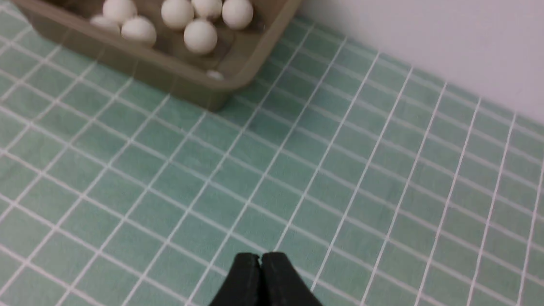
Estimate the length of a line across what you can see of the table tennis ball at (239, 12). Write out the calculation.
Actual span ≈ 3.6 cm
Opposite edges: (222, 12), (253, 12)
Apparent span = 253 - 222 = 31 px
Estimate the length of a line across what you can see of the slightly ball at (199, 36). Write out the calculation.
Actual span ≈ 3.6 cm
Opposite edges: (183, 36), (217, 36)
Apparent span = 217 - 183 = 34 px
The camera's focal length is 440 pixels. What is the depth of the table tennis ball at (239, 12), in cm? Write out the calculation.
Distance = focal length × actual span / apparent span = 440 × 3.6 / 31 = 51.1 cm
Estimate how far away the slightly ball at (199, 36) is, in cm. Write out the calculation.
Distance = focal length × actual span / apparent span = 440 × 3.6 / 34 = 46.6 cm
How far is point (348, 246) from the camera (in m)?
0.422
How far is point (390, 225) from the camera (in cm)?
43.8
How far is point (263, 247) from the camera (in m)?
0.411
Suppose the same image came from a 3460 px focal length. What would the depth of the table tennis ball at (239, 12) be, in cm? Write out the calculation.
Distance = focal length × actual span / apparent span = 3460 × 3.6 / 31 = 401.8 cm
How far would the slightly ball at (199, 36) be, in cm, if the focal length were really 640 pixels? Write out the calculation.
Distance = focal length × actual span / apparent span = 640 × 3.6 / 34 = 67.8 cm
